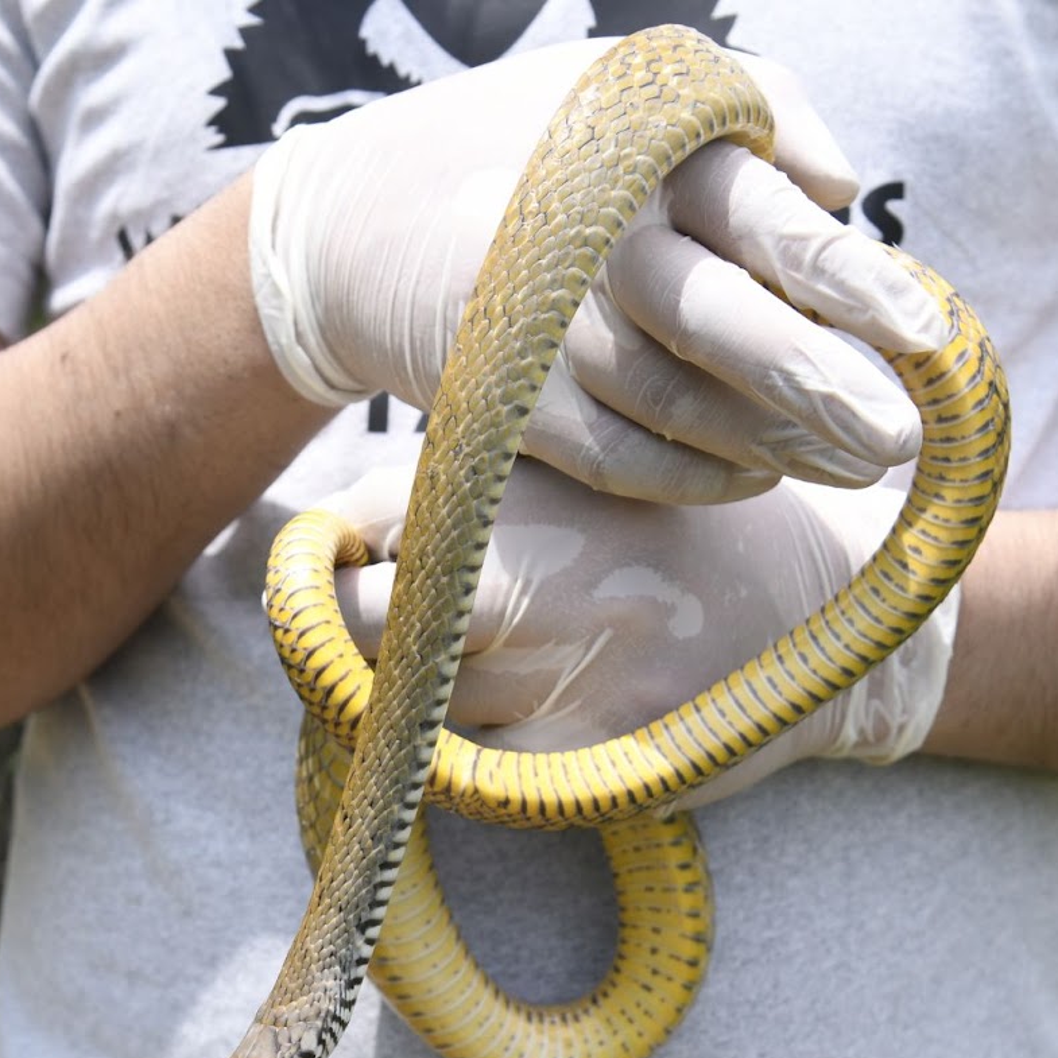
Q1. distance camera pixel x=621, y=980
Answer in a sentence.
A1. In camera coordinates, pixel x=621, y=980 has a depth of 78.0 centimeters.

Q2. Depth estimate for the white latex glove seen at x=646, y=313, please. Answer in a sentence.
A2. The range from the camera to the white latex glove seen at x=646, y=313 is 68.7 centimeters.

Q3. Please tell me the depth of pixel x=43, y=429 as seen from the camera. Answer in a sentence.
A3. Pixel x=43, y=429 sits 78.3 centimeters from the camera.

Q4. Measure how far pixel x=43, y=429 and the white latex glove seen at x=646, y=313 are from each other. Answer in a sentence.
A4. Going straight from pixel x=43, y=429 to the white latex glove seen at x=646, y=313 covers 20.2 centimeters.

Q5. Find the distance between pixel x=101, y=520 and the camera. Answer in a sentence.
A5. The distance from the camera to pixel x=101, y=520 comes out to 78.3 centimeters.

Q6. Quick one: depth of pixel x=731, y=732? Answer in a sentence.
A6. The depth of pixel x=731, y=732 is 70.7 centimeters.

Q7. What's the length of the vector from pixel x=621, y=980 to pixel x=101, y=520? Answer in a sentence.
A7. From pixel x=621, y=980 to pixel x=101, y=520 it is 20.9 centimeters.

